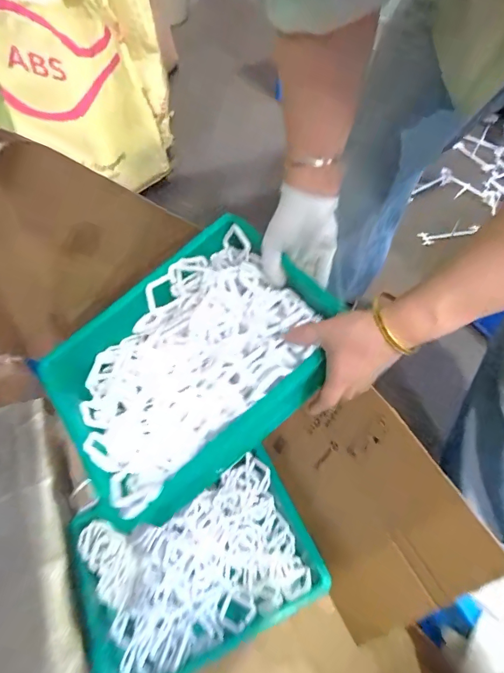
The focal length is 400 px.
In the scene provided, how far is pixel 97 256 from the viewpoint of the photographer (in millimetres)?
630

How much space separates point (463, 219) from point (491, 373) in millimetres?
985

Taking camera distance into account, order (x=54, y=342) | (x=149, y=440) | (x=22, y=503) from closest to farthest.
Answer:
(x=149, y=440), (x=22, y=503), (x=54, y=342)

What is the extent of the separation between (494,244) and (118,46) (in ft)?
5.18

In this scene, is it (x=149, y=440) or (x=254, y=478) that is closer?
(x=149, y=440)

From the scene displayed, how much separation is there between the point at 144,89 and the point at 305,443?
1327 mm

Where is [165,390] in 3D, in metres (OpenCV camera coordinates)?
(-0.109, 0.068, 0.507)

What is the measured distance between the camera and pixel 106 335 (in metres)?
0.56

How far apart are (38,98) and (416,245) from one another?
1.39m

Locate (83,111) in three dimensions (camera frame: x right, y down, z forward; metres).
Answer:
(-0.592, -0.791, 1.423)

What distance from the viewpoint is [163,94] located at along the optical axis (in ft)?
4.70

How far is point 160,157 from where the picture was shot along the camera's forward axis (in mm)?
1393

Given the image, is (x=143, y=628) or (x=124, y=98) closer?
(x=143, y=628)

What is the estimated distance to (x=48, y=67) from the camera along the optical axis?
1395mm

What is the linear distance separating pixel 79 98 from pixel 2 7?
31.2 cm

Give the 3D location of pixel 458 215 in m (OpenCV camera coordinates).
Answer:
(0.708, -0.415, 1.388)

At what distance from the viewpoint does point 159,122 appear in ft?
4.54

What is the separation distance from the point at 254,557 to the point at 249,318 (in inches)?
16.50

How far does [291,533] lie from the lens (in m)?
0.67

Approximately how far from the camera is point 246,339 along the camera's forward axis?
0.50m

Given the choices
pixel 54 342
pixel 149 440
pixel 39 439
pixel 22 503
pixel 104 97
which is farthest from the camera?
pixel 104 97

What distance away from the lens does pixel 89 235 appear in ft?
1.98

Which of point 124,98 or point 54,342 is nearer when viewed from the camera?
point 54,342
